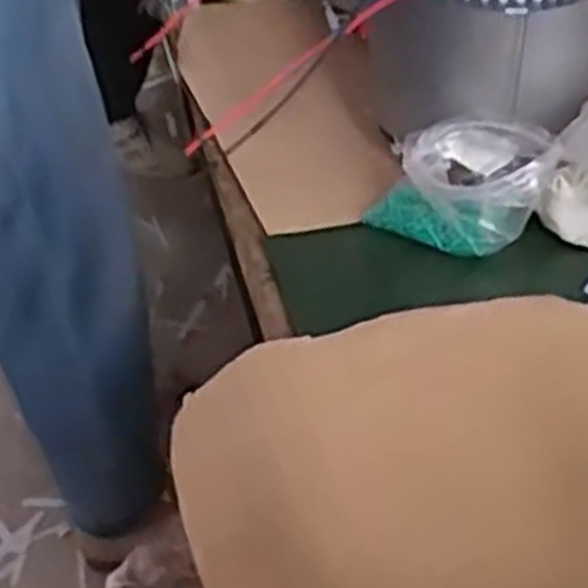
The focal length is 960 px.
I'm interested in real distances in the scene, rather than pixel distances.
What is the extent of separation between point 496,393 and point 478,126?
0.647ft

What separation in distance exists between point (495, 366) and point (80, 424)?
0.713 meters

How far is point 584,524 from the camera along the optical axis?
45.9cm

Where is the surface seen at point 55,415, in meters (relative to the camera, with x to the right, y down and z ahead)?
(-0.265, 0.140, 1.130)

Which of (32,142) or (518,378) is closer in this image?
(518,378)

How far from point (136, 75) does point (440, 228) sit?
176.8 centimetres

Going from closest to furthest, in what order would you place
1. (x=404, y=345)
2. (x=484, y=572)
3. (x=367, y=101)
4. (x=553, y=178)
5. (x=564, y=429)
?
(x=484, y=572), (x=564, y=429), (x=404, y=345), (x=553, y=178), (x=367, y=101)

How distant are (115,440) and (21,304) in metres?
0.190

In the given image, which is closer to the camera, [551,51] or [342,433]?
[342,433]

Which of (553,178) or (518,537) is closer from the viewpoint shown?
(518,537)

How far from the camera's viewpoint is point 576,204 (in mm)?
618

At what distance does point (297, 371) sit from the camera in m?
0.547

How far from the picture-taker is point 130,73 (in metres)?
2.295

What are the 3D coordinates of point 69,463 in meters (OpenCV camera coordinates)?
(-0.260, 0.202, 1.161)

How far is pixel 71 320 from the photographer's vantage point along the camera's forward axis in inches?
42.95

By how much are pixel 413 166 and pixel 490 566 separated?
274 millimetres

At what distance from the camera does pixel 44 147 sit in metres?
1.001

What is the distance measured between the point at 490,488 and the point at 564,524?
4.2 cm

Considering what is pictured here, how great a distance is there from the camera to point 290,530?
1.585 ft

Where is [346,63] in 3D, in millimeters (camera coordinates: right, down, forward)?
(39, -156, 690)

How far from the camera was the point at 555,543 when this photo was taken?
1.486ft

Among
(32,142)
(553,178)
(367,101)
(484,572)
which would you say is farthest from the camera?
(32,142)

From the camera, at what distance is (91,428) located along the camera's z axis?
114.3 cm
